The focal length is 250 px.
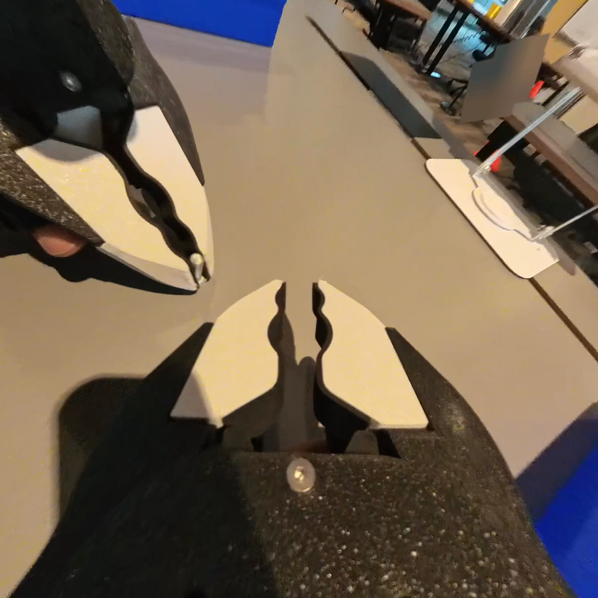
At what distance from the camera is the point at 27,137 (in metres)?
0.095

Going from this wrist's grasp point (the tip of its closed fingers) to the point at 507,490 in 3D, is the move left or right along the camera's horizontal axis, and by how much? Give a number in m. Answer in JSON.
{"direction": "right", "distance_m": 0.042}

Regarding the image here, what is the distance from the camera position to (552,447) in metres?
0.217

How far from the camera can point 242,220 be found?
213 mm

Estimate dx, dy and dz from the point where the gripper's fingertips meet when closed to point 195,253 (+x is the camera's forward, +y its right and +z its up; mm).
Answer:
(10, -62, 17)

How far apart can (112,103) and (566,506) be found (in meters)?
0.377

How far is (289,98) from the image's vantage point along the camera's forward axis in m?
0.338

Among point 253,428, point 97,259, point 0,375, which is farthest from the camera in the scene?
point 97,259

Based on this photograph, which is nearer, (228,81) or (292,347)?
(292,347)

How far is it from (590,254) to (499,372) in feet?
11.862

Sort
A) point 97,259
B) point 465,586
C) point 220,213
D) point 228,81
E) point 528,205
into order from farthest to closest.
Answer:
point 528,205, point 228,81, point 220,213, point 97,259, point 465,586

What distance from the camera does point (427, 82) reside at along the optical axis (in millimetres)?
3578

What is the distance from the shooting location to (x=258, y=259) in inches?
7.91

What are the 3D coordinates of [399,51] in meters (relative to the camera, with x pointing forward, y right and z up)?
(2.402, 0.965, 2.369)

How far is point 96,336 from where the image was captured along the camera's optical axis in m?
0.139

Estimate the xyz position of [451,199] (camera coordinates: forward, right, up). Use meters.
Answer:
(0.369, 0.224, 0.146)

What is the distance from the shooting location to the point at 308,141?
30.6 centimetres

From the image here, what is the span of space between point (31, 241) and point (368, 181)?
0.316 m

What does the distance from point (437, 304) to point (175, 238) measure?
0.241 metres

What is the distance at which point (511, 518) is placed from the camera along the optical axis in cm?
4.7

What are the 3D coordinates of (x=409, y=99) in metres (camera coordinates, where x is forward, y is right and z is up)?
(0.508, 0.223, 0.403)

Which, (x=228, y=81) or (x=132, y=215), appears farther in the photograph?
(x=228, y=81)

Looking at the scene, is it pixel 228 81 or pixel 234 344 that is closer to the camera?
pixel 234 344

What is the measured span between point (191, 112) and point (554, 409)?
1.507 feet

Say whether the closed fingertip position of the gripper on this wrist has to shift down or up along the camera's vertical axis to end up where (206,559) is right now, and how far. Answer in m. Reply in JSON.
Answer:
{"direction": "down", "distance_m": 0.051}

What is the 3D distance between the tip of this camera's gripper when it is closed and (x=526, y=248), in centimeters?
41.4
